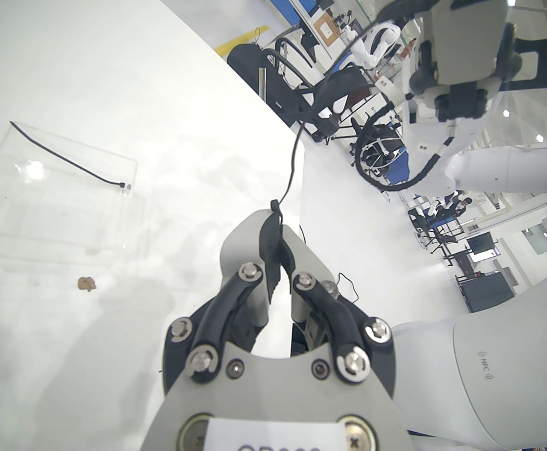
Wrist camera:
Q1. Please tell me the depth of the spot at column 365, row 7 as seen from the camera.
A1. 3884 mm.

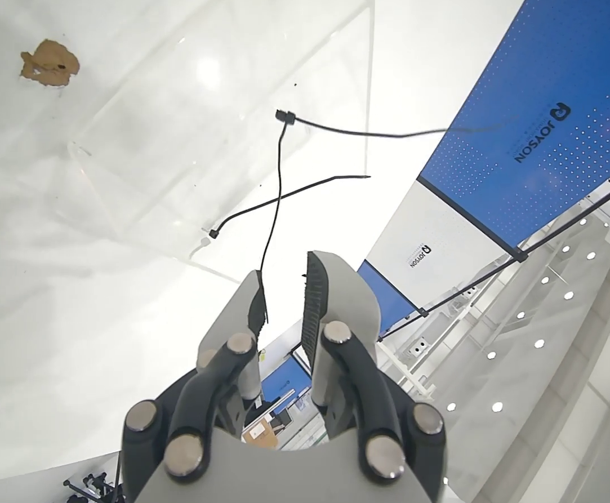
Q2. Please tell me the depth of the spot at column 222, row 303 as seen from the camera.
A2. 290 mm.

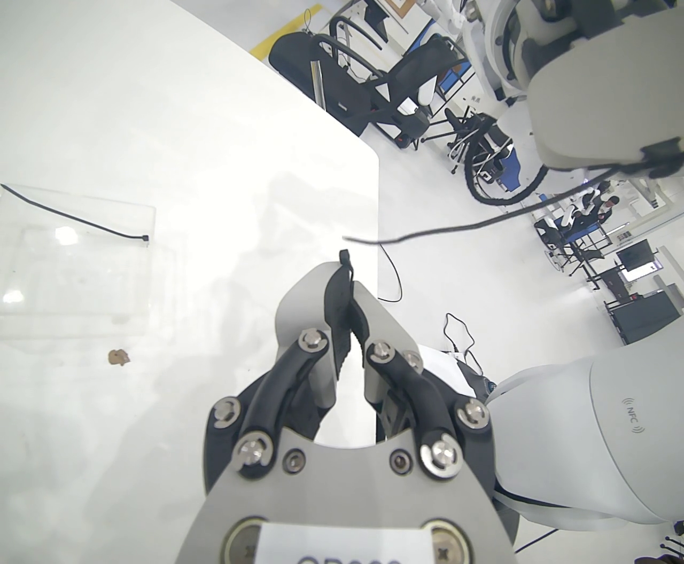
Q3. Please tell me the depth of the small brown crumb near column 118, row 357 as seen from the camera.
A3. 176 mm.

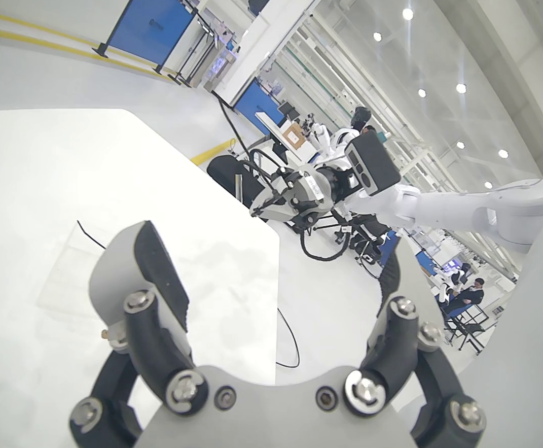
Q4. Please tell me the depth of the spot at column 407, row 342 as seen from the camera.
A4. 70 mm.

